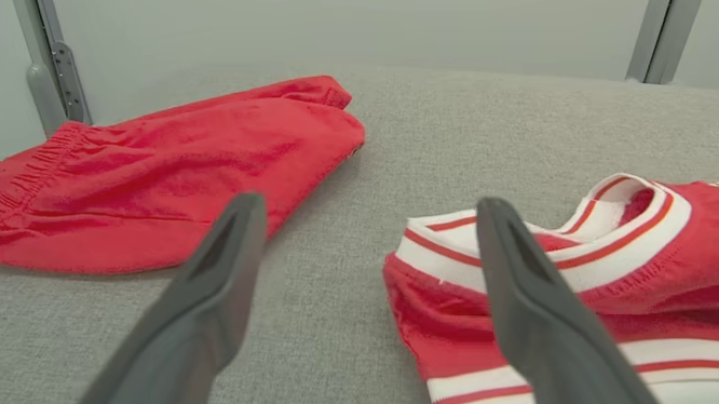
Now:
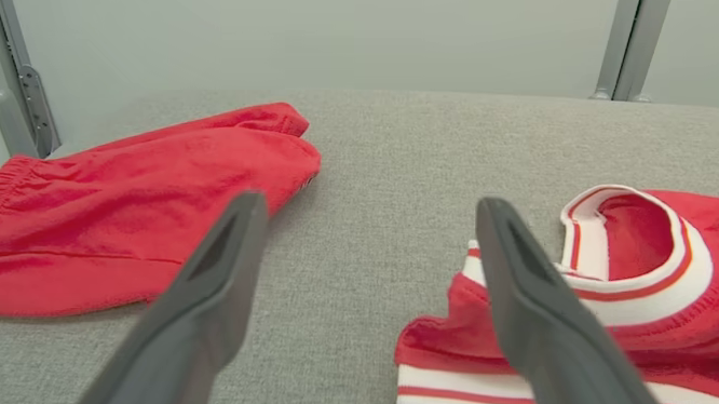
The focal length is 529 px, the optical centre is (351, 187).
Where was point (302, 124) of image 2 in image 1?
[346, 97]
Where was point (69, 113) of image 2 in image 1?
[97, 90]
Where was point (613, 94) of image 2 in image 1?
[647, 72]
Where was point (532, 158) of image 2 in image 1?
[573, 136]
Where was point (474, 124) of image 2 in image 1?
[513, 103]
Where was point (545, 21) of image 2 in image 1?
[578, 4]
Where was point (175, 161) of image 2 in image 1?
[225, 129]
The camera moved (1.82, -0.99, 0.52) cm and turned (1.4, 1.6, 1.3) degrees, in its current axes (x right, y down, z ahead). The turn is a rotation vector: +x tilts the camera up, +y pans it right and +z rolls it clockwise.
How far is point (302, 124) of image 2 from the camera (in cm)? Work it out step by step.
Same point in image 1: (346, 97)
Lens distortion: small
With the camera's turn undone = (346, 97) rotated by (-1.4, -1.6, -1.3) degrees = (329, 110)
Parallax in x = 329 - 302 = 27 px
Pixels from centre = 329 - 351 = -22 px
Depth = (focal length × move right - pixels from centre × move ahead) / parallax = (529 × 1.82 - (-22) × 0.52) / 27 = (962.78 - (-11.44)) / 27 = 974.22 / 27 = 36.1 cm
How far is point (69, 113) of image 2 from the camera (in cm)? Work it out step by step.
Same point in image 1: (97, 90)
Lens distortion: small
With the camera's turn undone = (97, 90) rotated by (-1.4, -1.6, -1.3) degrees = (78, 108)
Parallax in x = 78 - 69 = 9 px, too small to triangulate
Depth ≈ 95.7 cm
